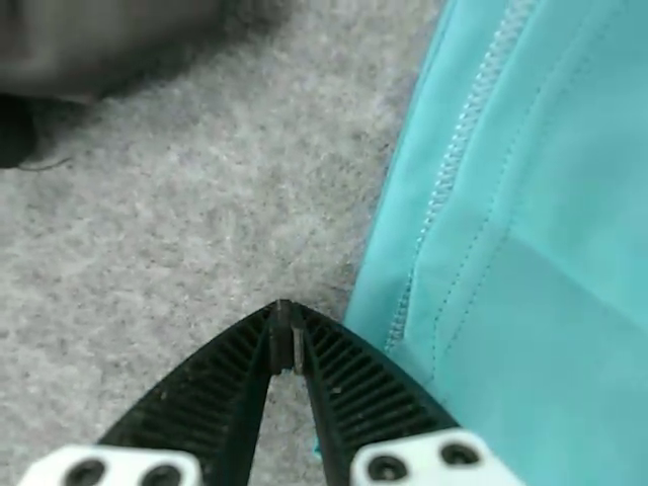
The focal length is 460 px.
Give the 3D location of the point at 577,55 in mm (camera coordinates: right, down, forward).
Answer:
(62, -43, 109)

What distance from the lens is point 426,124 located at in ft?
0.363

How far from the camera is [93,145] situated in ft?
0.375

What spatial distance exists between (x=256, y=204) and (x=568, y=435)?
0.107 metres

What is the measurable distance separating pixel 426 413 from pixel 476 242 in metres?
0.049

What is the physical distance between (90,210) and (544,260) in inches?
4.57

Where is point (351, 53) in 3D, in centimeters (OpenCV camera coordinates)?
(0.9, -4.4, 11.1)

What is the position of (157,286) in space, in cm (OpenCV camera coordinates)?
(-4.1, 1.2, 12.2)

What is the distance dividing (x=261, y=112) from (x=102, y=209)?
4.7cm

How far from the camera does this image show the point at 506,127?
0.112 meters

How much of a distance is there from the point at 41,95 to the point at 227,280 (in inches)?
2.31

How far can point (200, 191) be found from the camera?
4.60 inches

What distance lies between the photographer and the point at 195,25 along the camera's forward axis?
0.088 meters

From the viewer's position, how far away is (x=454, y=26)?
10.8cm

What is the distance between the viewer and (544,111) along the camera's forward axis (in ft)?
0.364

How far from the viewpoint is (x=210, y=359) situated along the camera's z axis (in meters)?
0.099

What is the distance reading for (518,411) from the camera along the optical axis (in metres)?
0.126

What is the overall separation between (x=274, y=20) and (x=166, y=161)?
0.043 meters
